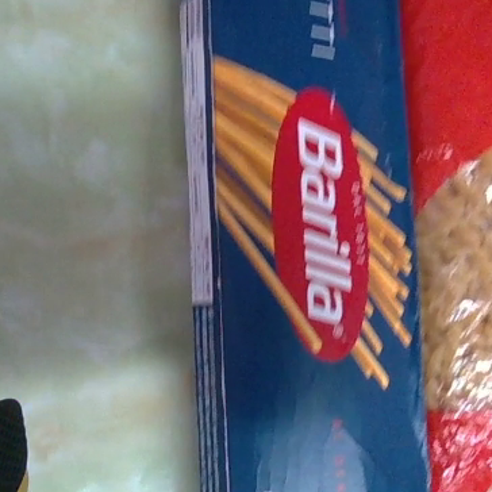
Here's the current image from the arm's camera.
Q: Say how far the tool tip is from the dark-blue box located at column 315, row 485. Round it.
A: 3 inches.
